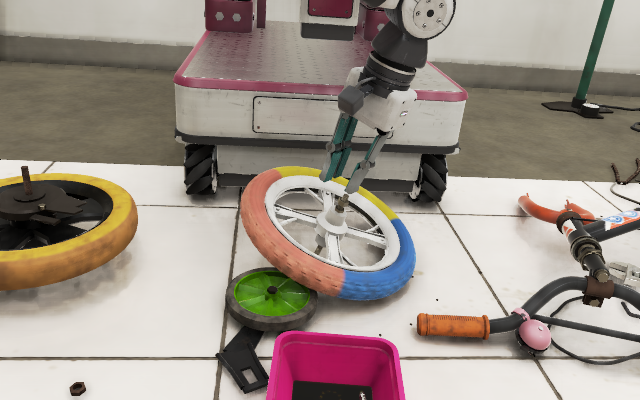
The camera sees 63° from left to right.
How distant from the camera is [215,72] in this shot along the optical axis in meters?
0.940

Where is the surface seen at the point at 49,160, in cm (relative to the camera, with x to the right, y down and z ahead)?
(-57.9, -8.5, 112.5)

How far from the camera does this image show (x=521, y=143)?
58.12 inches

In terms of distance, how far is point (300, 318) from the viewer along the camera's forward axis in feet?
2.238

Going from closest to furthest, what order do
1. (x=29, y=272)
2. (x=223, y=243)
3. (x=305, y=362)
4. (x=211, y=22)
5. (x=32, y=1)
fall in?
(x=305, y=362)
(x=29, y=272)
(x=223, y=243)
(x=211, y=22)
(x=32, y=1)

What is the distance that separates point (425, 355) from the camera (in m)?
0.669

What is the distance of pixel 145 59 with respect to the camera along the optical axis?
6.265 ft

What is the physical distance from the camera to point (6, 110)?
139.5cm

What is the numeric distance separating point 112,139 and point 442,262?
84.1 cm

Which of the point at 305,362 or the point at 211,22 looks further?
the point at 211,22

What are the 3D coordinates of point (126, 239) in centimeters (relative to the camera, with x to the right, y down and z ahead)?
(-27.2, 5.6, 73.9)

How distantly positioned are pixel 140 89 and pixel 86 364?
123.2cm

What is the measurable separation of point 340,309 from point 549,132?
114.0 cm

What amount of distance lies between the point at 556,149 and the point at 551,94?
0.711 metres

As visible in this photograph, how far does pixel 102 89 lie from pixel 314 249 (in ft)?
3.616

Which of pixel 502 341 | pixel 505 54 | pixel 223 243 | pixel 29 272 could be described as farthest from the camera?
pixel 505 54

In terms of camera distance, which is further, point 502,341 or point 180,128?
point 180,128

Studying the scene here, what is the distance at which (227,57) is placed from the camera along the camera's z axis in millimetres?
1063

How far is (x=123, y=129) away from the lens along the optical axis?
4.371 ft

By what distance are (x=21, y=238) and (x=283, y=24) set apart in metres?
1.048

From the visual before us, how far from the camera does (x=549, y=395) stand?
623 millimetres

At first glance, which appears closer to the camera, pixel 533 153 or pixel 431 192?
pixel 431 192

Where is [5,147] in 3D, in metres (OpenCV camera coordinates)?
(-0.700, -0.117, 1.170)
